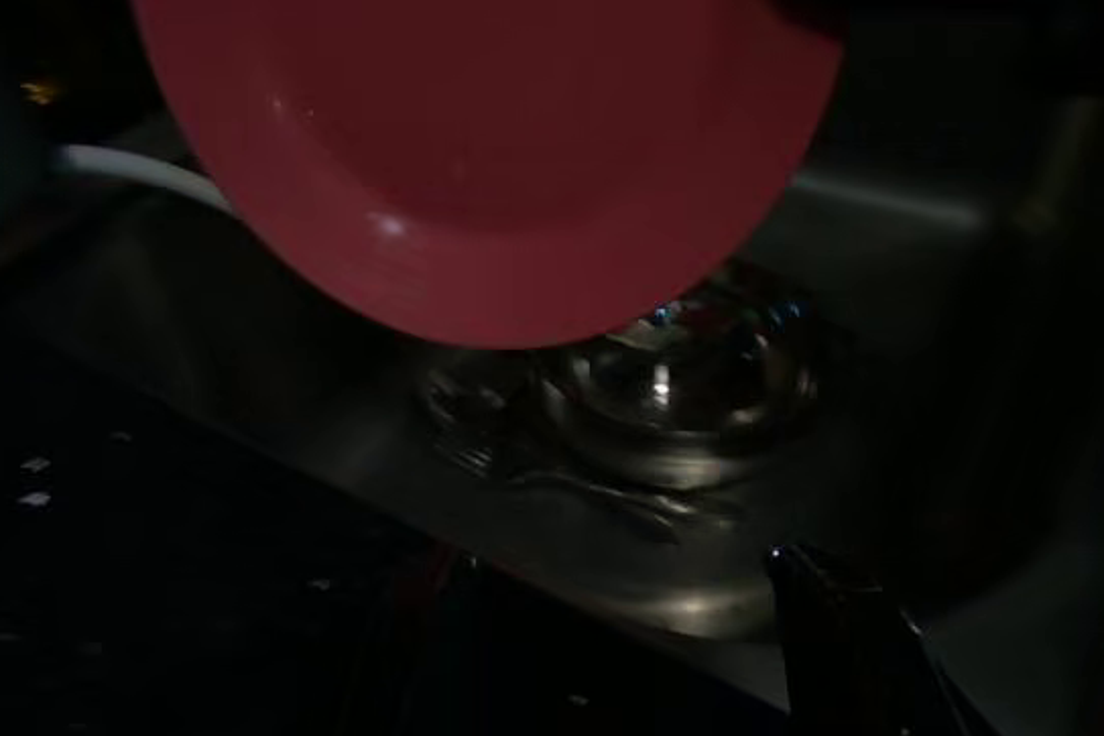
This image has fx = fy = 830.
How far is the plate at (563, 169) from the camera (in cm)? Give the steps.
Real size ≈ 16.8 cm
Opposite edges: (208, 169), (793, 169)
Size in the image = 793 - 208 = 585 px
Depth = focal length × real size / size in the image = 830 × 16.8 / 585 = 23.8 cm
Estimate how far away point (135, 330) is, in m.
0.338
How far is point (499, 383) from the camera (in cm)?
49.2
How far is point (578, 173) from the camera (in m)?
0.236
